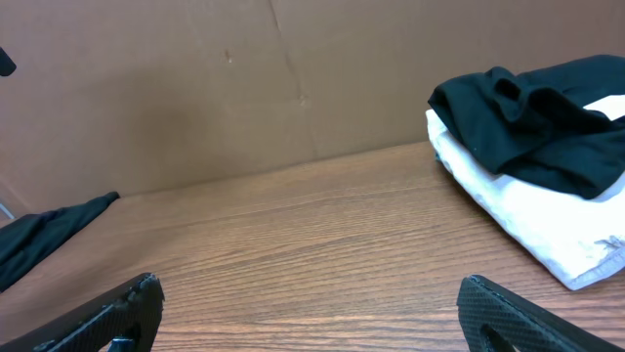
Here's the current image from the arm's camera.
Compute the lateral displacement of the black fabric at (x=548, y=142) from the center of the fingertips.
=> Right: 230 millimetres.
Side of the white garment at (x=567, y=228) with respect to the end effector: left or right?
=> Right.
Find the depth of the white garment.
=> 270 millimetres.
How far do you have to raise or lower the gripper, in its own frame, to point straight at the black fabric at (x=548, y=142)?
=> Down: 26 millimetres.
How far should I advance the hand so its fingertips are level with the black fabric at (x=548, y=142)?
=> 219 millimetres.
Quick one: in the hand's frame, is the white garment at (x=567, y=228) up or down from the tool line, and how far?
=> Down: 83 millimetres.
